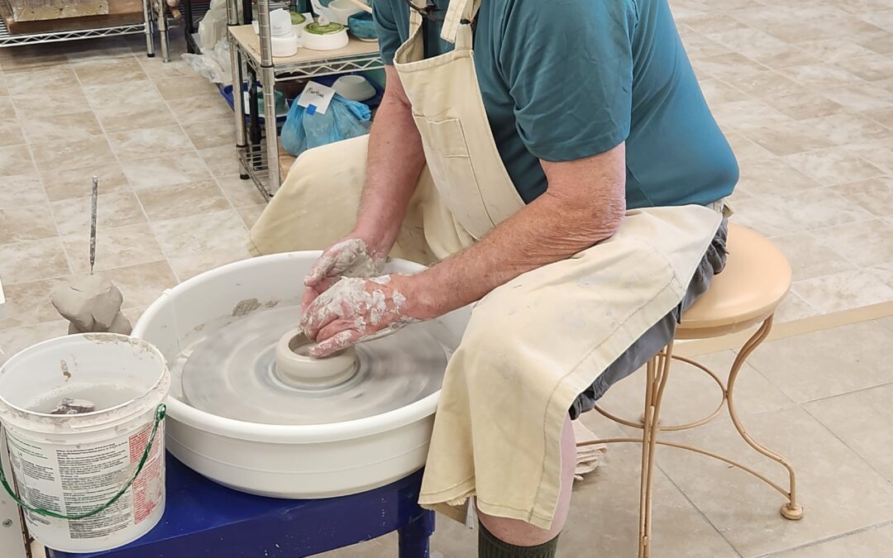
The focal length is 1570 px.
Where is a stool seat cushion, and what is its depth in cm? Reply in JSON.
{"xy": [739, 288], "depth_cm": 299.0}
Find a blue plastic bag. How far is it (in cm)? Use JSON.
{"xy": [324, 125], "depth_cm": 467.9}
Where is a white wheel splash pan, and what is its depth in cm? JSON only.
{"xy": [282, 445], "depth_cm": 249.6}
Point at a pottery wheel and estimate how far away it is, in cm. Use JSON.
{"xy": [274, 400], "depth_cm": 279.9}
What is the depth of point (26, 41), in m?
5.977
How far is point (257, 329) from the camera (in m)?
3.011
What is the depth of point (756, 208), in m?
4.794
